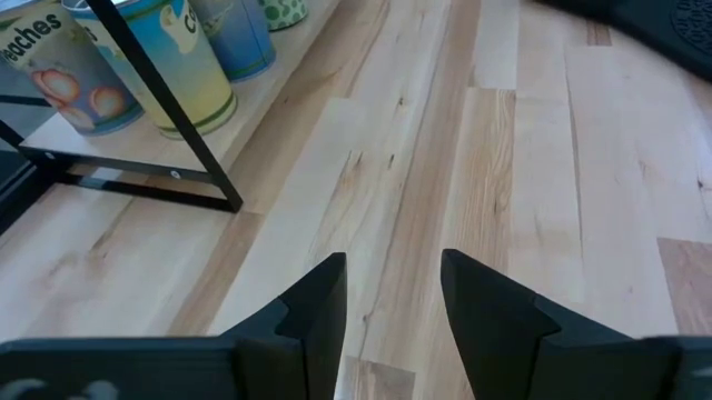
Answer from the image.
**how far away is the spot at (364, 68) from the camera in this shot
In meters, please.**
0.389

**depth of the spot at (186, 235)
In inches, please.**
11.0

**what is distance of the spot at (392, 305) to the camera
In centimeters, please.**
22.3

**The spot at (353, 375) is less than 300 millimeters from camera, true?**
Yep.

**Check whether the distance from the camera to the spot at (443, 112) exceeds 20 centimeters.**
Yep.

